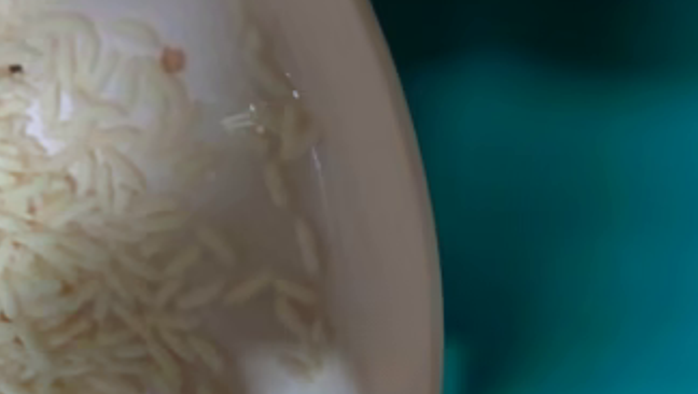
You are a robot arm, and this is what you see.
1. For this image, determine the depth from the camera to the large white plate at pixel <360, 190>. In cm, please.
9.1cm
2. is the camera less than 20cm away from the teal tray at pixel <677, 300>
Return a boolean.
true
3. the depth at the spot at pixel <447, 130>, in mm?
92mm
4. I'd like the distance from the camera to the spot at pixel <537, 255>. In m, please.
0.096m
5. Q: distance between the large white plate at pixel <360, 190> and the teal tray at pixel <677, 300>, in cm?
4.8cm
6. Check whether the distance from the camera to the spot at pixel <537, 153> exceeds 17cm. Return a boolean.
false
